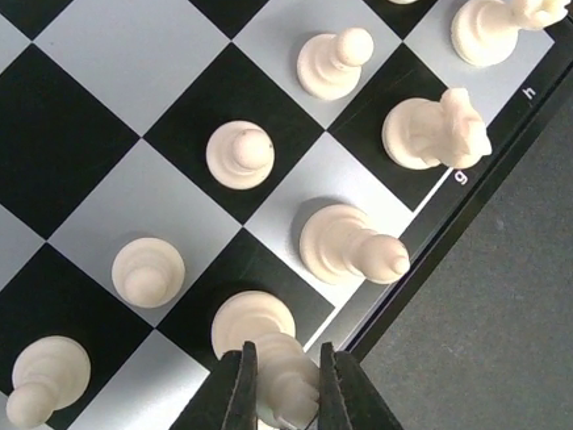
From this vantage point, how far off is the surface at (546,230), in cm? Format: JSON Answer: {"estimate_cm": 16}
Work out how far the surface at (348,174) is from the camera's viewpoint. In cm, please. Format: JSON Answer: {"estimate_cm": 13}
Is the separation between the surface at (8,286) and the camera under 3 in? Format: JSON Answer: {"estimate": false}
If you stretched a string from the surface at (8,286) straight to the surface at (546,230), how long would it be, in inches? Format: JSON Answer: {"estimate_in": 6}
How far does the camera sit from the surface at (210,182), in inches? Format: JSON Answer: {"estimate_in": 5}
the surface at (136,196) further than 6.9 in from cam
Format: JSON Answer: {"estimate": false}
